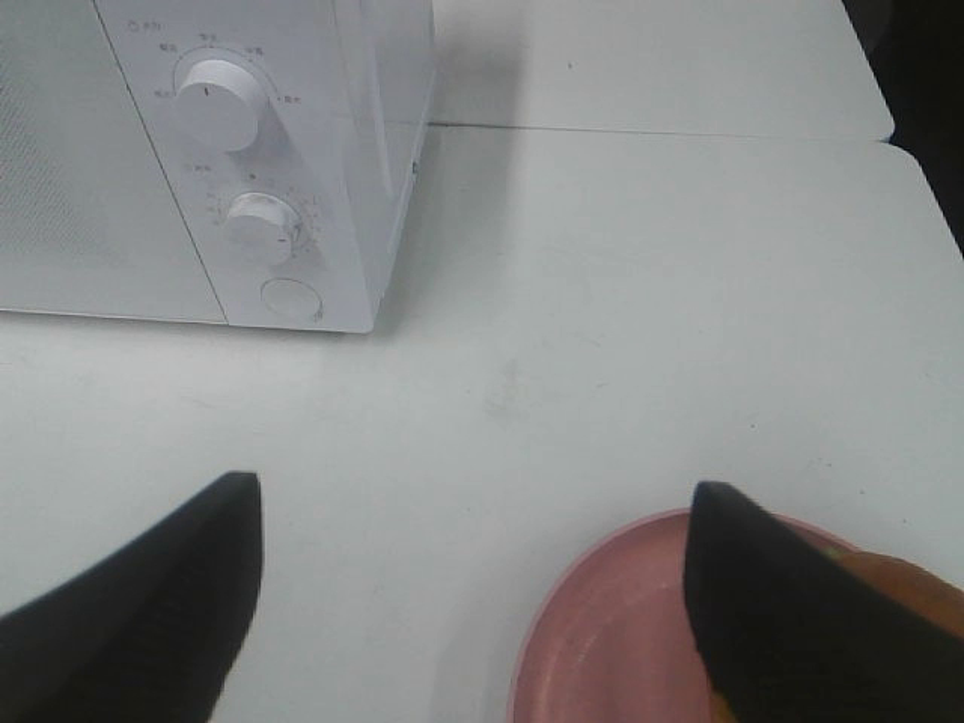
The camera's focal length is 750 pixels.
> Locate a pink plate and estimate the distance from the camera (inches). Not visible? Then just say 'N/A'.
(603,649), 13.7 inches
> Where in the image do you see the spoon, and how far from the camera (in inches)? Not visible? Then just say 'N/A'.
N/A
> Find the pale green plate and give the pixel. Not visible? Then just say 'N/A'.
N/A
